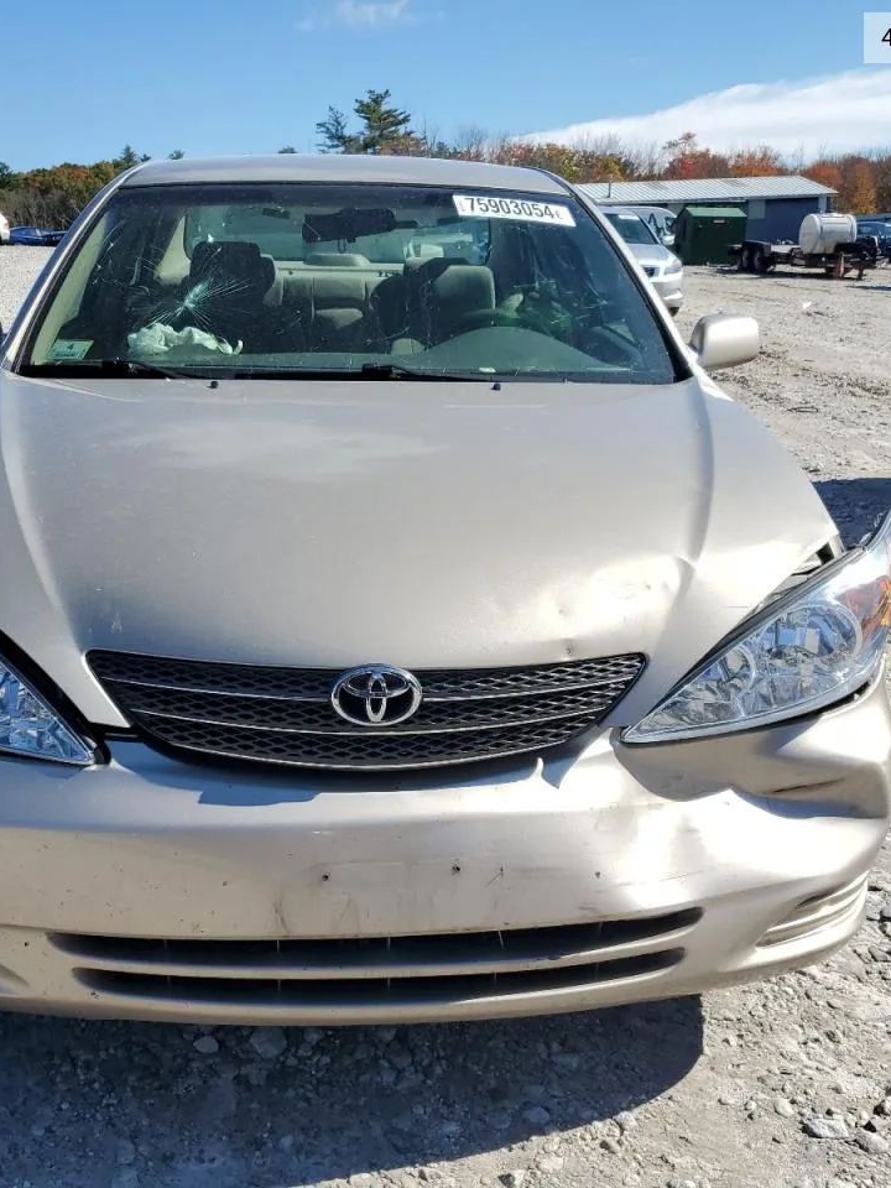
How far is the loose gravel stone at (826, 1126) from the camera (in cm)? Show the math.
Edge pixels: (801, 1127), (849, 1128)
Real span ≈ 8.1 cm
Span in pixels = √((849 - 801)² + (1128 - 1127)²) = 48 px
Focal length ≈ 1280 px
Depth = focal length × real span / span in pixels = 1280 × 8.1 / 48 = 216.0 cm
